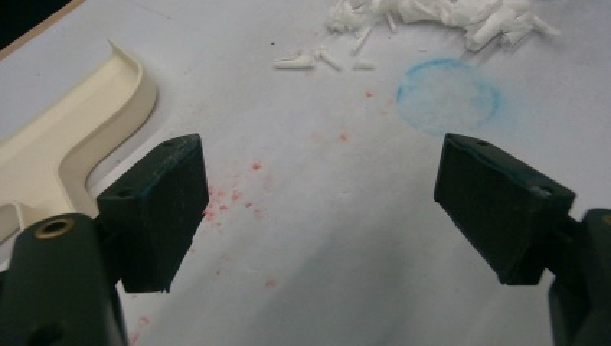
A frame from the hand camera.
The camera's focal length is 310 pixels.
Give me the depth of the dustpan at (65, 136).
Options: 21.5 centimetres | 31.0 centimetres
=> 21.5 centimetres
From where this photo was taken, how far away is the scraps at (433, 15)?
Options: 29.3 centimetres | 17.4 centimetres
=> 17.4 centimetres
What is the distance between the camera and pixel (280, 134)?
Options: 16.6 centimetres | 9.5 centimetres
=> 16.6 centimetres
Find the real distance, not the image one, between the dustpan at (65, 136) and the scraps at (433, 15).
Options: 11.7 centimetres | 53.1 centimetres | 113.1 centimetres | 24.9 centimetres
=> 24.9 centimetres
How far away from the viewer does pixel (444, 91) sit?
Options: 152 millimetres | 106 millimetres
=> 152 millimetres
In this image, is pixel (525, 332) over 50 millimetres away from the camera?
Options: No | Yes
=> Yes
